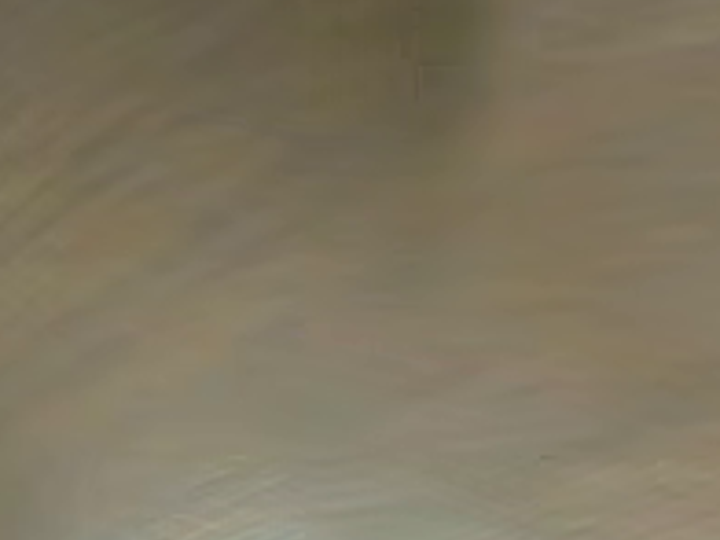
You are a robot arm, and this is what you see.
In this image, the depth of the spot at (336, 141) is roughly 20.1 cm.
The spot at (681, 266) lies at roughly 18.4 cm from the camera.
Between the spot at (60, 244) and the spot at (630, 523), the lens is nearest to the spot at (630, 523).
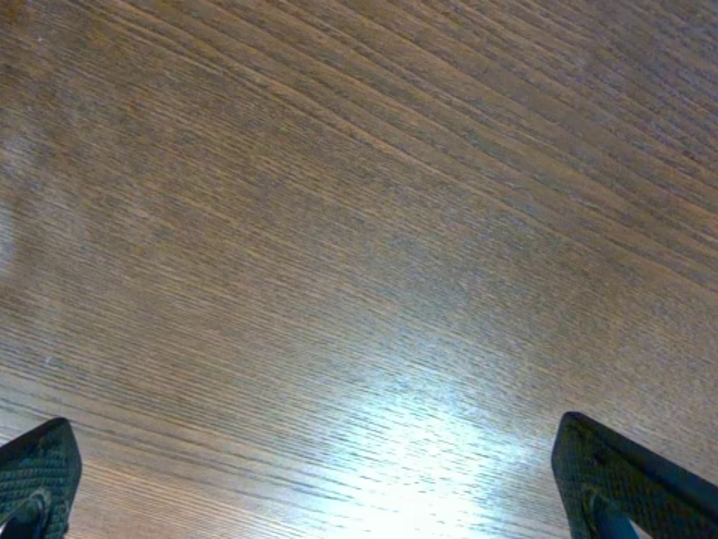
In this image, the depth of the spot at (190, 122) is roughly 16.4 cm.
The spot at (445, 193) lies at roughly 18.2 cm from the camera.
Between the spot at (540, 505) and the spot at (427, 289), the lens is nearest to the spot at (427, 289).
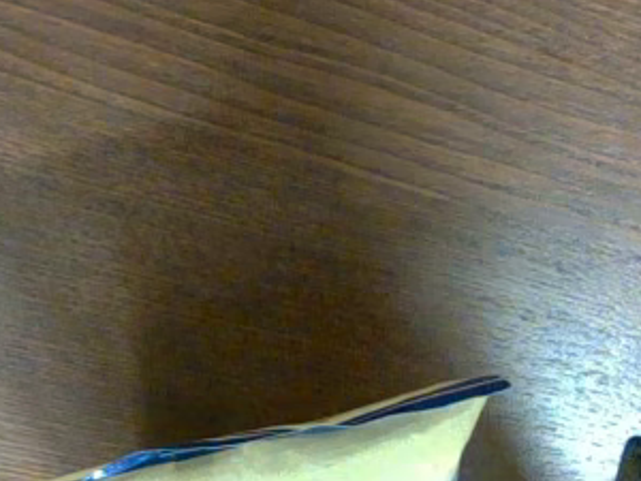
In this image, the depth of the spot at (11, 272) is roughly 19.2 cm.
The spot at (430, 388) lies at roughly 22.0 cm from the camera.
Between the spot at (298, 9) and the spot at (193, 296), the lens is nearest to the spot at (298, 9).
